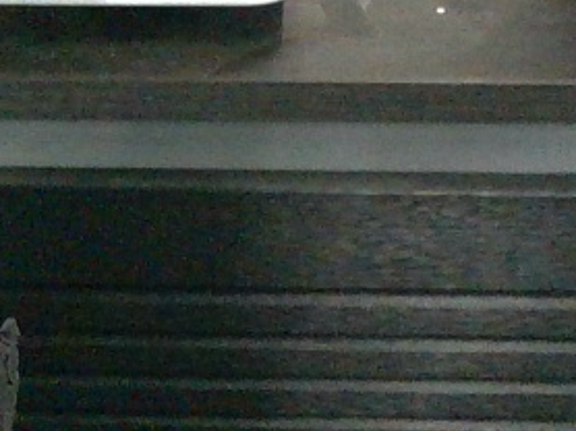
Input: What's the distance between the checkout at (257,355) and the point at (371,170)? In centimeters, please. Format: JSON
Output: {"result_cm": 9.2}
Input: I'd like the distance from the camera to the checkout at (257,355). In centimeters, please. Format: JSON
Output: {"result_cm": 33.7}
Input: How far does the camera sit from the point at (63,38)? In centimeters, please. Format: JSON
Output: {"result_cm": 30.0}
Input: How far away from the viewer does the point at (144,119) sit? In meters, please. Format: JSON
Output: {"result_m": 0.283}
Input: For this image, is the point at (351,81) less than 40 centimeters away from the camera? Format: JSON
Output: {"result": true}
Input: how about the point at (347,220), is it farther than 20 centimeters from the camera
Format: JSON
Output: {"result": true}
